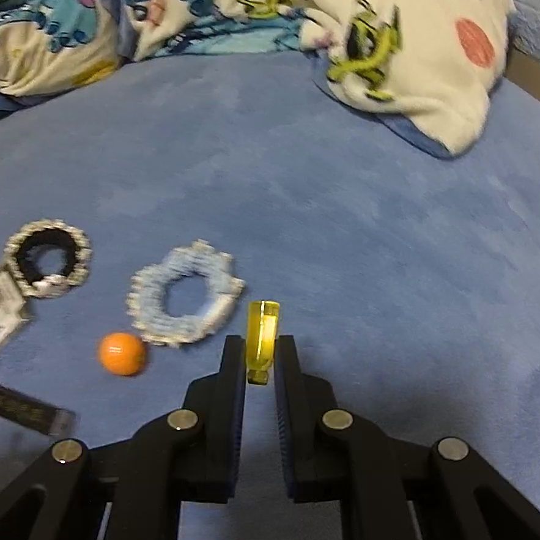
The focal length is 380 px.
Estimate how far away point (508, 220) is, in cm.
20.9
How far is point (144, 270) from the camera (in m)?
0.224
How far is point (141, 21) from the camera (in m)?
0.505
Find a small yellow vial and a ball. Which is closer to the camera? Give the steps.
Small yellow vial: at (262, 314), depth ≈ 12.4 cm
Ball: at (119, 349), depth ≈ 18.4 cm
Depths: 12.4 < 18.4
Answer: small yellow vial
